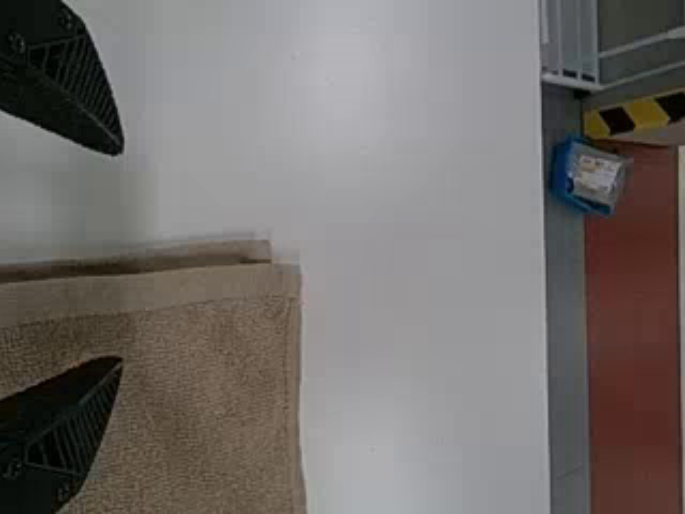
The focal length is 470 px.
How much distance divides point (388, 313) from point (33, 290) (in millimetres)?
188

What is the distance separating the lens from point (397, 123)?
283 mm

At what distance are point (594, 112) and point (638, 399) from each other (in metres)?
1.322

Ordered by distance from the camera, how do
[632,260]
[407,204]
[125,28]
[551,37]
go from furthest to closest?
1. [632,260]
2. [551,37]
3. [407,204]
4. [125,28]

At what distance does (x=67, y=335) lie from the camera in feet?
0.598

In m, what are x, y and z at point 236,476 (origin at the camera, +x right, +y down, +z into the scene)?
(-0.053, 0.109, 0.225)

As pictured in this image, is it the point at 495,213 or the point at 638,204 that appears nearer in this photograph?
the point at 495,213

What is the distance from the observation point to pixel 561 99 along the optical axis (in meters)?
1.822

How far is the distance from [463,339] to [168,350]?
7.83 inches

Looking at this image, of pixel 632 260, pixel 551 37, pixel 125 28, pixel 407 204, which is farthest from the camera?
pixel 632 260

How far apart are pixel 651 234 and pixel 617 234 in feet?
1.026

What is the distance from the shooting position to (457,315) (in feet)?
1.039

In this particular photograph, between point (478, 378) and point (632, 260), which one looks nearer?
point (478, 378)

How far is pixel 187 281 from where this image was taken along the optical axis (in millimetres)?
207

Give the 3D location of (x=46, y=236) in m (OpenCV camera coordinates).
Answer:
(-0.122, -0.008, 0.180)

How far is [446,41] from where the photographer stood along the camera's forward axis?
30.3cm

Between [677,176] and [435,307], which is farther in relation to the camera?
[677,176]

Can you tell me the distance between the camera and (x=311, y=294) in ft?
0.830

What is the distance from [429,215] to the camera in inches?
11.83

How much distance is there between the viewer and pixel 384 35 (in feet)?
0.902

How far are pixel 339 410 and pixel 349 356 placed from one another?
0.031 m

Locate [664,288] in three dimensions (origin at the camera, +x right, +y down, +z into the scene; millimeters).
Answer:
(1546, 150, 2372)

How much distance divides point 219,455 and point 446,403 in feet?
0.521
